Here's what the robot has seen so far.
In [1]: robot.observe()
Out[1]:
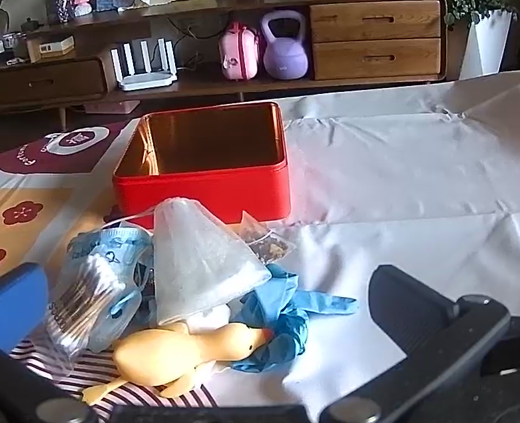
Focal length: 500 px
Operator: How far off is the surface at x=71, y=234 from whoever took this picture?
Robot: approximately 51.5 cm
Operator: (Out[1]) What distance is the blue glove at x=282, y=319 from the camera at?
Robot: approximately 35.3 cm
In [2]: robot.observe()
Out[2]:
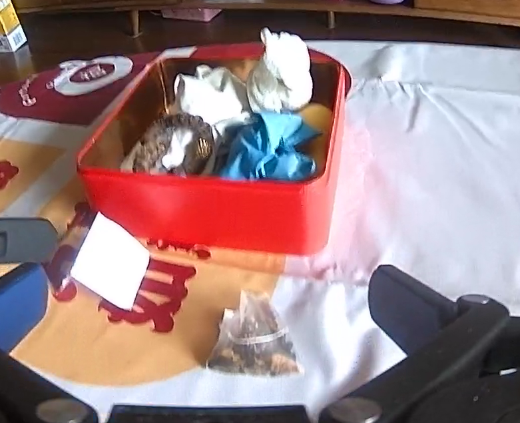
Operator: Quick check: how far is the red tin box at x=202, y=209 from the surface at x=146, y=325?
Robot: approximately 8.6 cm
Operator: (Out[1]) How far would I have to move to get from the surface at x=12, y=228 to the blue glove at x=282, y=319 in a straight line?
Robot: approximately 36.4 cm
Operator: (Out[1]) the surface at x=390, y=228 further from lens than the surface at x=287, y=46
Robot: no
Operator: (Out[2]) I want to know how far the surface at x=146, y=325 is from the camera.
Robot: approximately 30.9 cm
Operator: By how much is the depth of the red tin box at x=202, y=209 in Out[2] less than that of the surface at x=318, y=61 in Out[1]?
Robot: 148.2 cm
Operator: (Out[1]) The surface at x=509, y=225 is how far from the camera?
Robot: approximately 44.8 cm
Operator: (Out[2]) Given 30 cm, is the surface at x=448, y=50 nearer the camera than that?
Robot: no
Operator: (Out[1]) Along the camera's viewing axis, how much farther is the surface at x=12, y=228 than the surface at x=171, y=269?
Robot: approximately 17.0 cm
